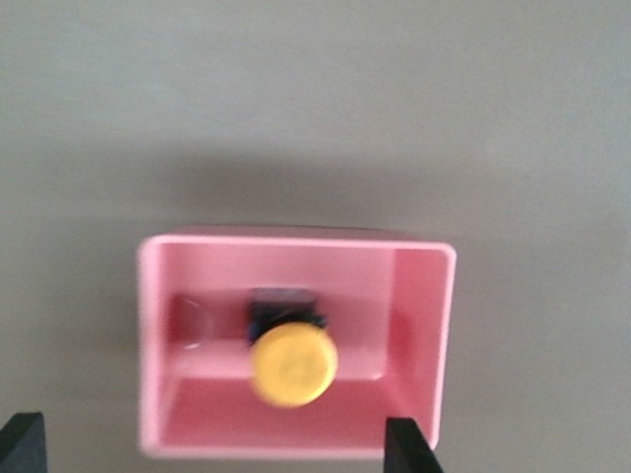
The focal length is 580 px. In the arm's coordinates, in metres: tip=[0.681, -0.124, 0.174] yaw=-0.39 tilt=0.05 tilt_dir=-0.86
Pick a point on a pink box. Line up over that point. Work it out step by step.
Pink box: pixel (382, 285)
Spot straight below the gripper: (224, 285)
Offset right in the picture ≈ 0.092 m
Offset up in the picture ≈ -0.002 m
Picture right, in the arm's axes = (cos(yaw), sin(yaw)) = (cos(-0.39), sin(-0.39)) = (0.925, -0.380)
Picture up, in the arm's axes = (-sin(yaw), cos(yaw)) = (0.380, 0.925)
Move = offset right · picture right + offset up · picture up = 0.092 · (0.925, -0.380) + (-0.002) · (0.380, 0.925) = (0.084, -0.037) m
New position = tip + move = (0.681, -0.124) + (0.084, -0.037) = (0.765, -0.161) m
Length of the move = √(0.084² + (-0.037)²) = 0.092 m
Lined up already (within 0.02 m)? 0.092 ≥ 0.02, so no
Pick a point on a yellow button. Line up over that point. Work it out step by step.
Yellow button: pixel (293, 357)
Spot straight below the gripper: (224, 285)
Offset right in the picture ≈ 0.031 m
Offset up in the picture ≈ -0.015 m
Picture right, in the arm's axes = (cos(yaw), sin(yaw)) = (cos(-0.39), sin(-0.39)) = (0.925, -0.380)
Picture up, in the arm's axes = (-sin(yaw), cos(yaw)) = (0.380, 0.925)
Move = offset right · picture right + offset up · picture up = 0.031 · (0.925, -0.380) + (-0.015) · (0.380, 0.925) = (0.023, -0.026) m
New position = tip + move = (0.681, -0.124) + (0.023, -0.026) = (0.704, -0.150) m
Length of the move = √(0.023² + (-0.026)²) = 0.035 m
Lined up already (within 0.02 m)? 0.035 ≥ 0.02, so no
